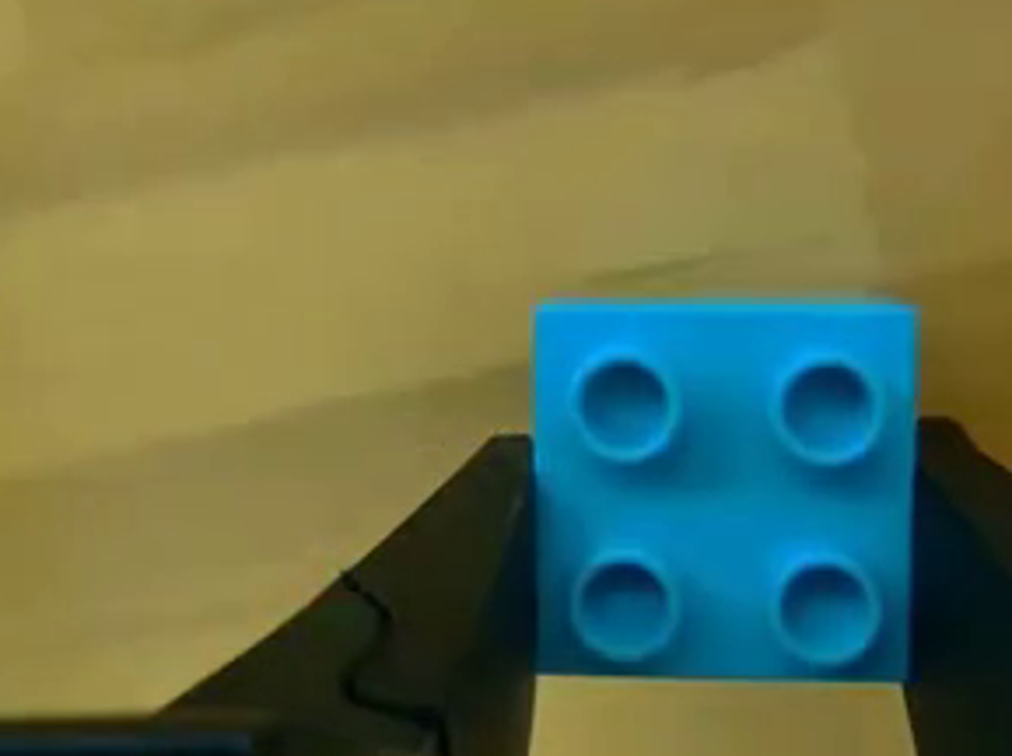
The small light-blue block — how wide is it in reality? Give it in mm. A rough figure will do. 30 mm
